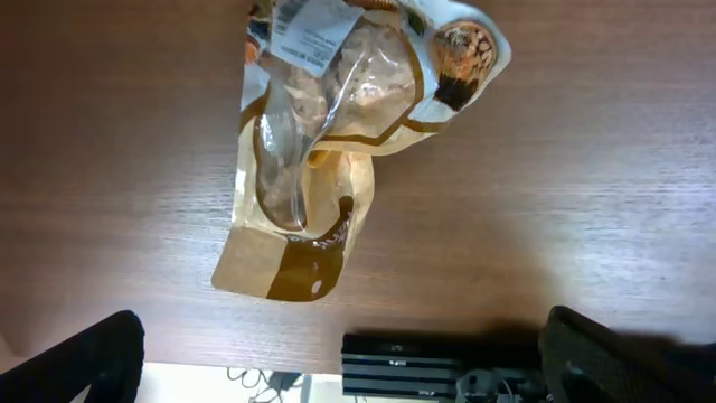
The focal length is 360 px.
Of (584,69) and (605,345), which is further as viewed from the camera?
(584,69)

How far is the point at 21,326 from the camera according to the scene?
362 millimetres

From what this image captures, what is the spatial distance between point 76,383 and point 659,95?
286 mm

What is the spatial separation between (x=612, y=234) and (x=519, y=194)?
0.254 ft

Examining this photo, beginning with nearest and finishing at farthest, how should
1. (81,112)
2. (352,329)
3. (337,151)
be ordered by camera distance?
(337,151)
(81,112)
(352,329)

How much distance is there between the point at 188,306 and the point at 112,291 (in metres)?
0.070

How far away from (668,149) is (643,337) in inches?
6.82

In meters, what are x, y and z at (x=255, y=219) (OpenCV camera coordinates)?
(-0.070, 0.012, 0.247)

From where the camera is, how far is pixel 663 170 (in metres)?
0.231

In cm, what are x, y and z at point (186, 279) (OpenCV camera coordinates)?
(-14.9, 6.6, 31.1)

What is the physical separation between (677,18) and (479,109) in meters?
0.107

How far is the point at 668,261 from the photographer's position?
0.264 meters

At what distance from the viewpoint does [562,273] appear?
27.7 centimetres

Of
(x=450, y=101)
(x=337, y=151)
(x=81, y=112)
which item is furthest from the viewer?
(x=81, y=112)

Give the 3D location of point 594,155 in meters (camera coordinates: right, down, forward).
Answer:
(0.150, -0.030, 0.229)

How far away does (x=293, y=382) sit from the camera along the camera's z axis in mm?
369

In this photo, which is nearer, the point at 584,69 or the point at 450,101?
the point at 450,101

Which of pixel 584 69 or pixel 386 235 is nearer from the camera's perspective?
pixel 584 69

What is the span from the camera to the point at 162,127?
0.243 metres

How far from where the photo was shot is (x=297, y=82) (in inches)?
7.26

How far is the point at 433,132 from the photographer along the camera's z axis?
0.168 m

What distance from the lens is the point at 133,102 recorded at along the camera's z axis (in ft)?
0.775

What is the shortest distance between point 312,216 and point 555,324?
0.455 feet
